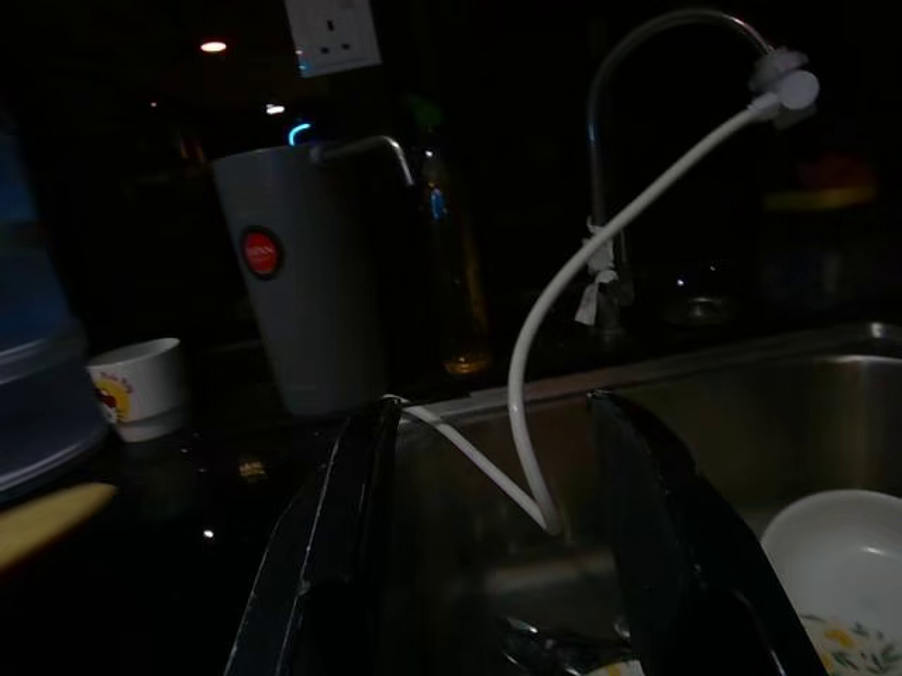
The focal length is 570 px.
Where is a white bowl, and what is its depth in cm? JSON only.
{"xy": [832, 545], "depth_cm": 47.5}
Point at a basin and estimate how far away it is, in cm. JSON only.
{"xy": [791, 416], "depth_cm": 54.9}
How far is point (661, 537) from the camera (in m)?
0.075
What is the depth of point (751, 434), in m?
0.556
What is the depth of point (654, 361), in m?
0.562
